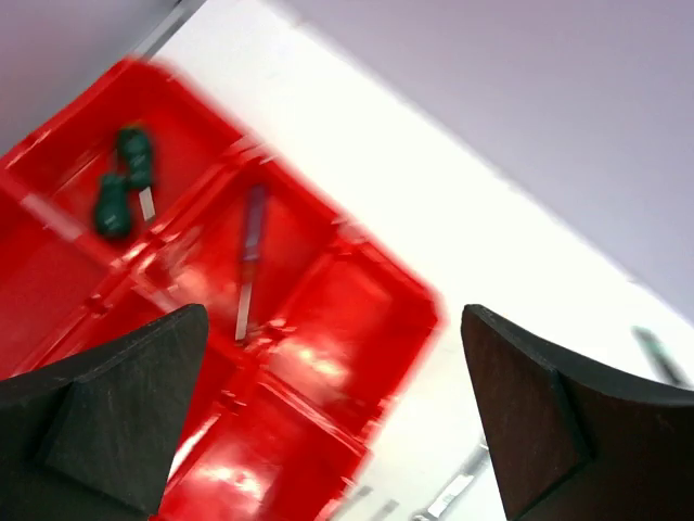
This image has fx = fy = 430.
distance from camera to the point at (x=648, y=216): 48.5 cm
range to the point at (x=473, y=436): 47.0 cm
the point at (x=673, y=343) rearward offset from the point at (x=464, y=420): 12.6 cm
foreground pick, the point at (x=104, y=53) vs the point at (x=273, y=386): The point at (x=273, y=386)
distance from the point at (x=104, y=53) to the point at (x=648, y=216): 60.8 cm
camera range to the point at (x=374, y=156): 49.7 cm
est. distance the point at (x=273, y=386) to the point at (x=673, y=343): 58.5 cm
